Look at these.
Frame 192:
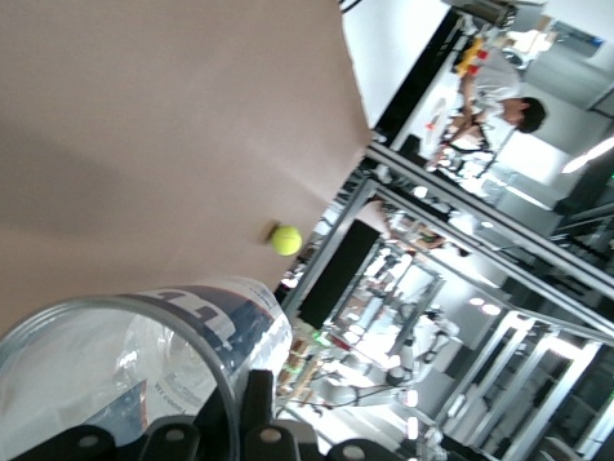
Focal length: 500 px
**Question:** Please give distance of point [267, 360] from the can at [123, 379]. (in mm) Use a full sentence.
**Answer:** Between point [267, 360] and the can at [123, 379], the distance is 65 mm.

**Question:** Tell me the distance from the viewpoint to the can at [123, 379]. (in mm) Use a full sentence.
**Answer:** The range from the camera to the can at [123, 379] is 203 mm.

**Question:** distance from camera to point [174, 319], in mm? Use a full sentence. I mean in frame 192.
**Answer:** Point [174, 319] appears at a camera distance of 140 mm.

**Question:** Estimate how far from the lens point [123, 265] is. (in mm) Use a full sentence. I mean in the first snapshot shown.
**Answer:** Along the camera's viewing axis, point [123, 265] is 610 mm out.

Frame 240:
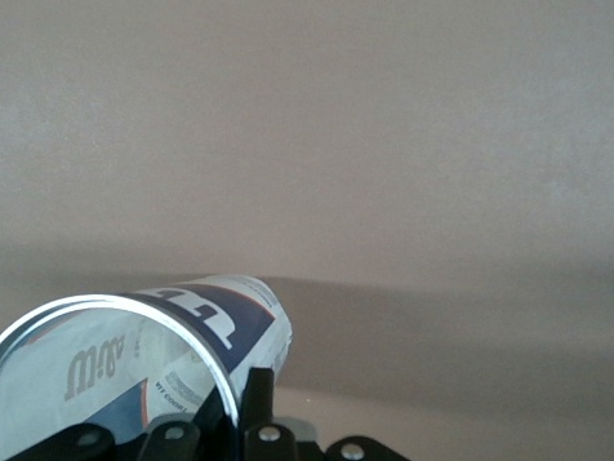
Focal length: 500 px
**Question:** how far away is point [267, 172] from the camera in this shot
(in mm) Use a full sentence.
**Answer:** Point [267, 172] lies at roughly 336 mm from the camera.

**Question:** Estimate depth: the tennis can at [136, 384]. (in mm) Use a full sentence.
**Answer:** The tennis can at [136, 384] appears at a camera distance of 217 mm.

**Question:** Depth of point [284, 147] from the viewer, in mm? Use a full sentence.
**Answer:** Point [284, 147] has a depth from the camera of 335 mm.

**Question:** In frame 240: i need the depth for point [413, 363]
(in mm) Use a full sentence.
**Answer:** Seen from the camera, point [413, 363] lies at a depth of 341 mm.

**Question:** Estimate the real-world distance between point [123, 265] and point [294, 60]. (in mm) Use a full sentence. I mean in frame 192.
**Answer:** The Euclidean distance from point [123, 265] to point [294, 60] measures 377 mm.

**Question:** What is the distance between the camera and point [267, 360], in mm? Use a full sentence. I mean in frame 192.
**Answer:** The camera is separated from point [267, 360] by 187 mm.

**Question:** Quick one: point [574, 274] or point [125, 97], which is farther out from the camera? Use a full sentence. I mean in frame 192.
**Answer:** Of point [125, 97] and point [574, 274], the more distant from the viewpoint is point [574, 274].

